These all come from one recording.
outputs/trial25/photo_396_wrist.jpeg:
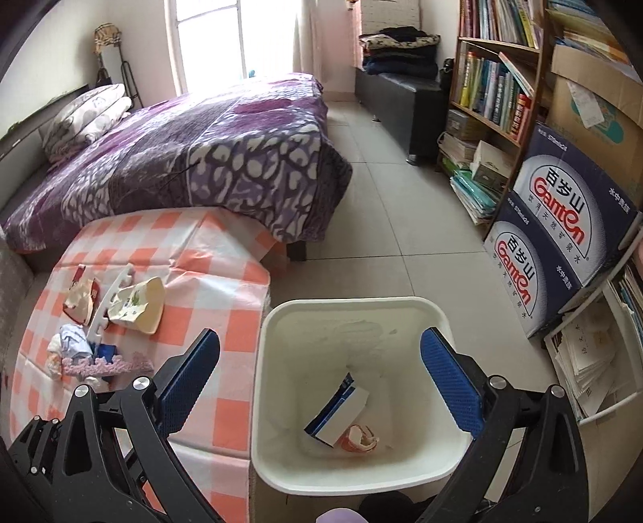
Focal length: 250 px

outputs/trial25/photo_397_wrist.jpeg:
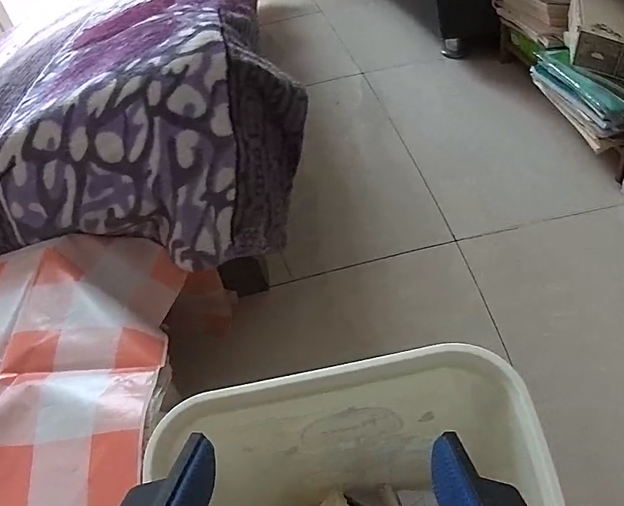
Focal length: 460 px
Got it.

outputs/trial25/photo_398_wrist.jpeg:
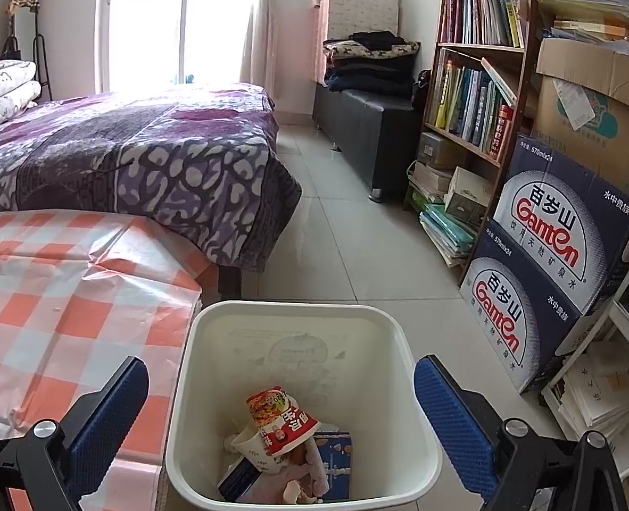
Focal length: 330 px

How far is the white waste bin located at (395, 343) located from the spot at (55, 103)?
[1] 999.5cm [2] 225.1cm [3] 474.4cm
2
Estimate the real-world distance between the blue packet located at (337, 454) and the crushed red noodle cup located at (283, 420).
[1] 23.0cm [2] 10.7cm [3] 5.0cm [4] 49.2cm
2
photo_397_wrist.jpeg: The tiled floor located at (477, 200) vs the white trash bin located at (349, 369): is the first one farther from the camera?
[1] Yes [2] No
1
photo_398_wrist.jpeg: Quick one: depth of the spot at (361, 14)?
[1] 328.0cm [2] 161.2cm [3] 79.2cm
2
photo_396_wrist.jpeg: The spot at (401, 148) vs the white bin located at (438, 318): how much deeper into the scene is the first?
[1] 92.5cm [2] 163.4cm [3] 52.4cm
1
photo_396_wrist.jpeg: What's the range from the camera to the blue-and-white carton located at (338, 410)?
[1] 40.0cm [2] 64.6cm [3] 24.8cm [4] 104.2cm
1
